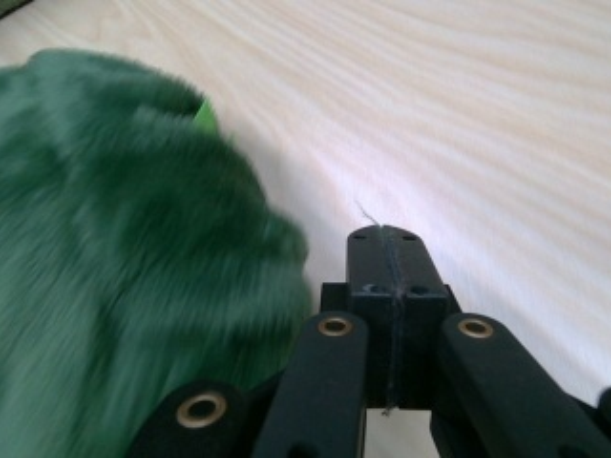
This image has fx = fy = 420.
Prompt: what depth is the point at (316, 229) at
A rough figure will do.
Response: Roughly 0.16 metres.

Prompt: At what distance from the camera does the point at (407, 151) appear? A rough figure will do.
Response: That's 0.16 metres.

Prompt: Need depth of the point at (424, 142) from the camera. A rough figure will do.
Response: 0.16 metres.

